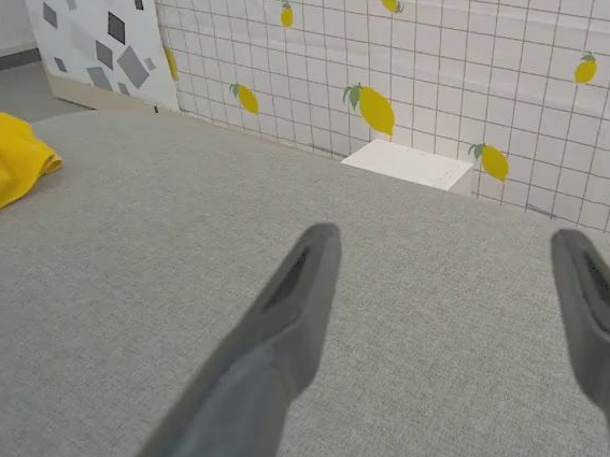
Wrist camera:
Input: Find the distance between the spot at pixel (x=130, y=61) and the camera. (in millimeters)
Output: About 1424 mm.
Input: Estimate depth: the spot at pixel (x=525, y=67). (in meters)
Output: About 0.80 m.
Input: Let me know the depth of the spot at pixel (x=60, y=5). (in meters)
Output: About 1.48 m.
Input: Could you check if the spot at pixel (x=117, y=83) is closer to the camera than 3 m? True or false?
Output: True.
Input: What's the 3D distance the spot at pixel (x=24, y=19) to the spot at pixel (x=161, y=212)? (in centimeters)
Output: About 187 cm.
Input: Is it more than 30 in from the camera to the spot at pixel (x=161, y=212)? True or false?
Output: False.
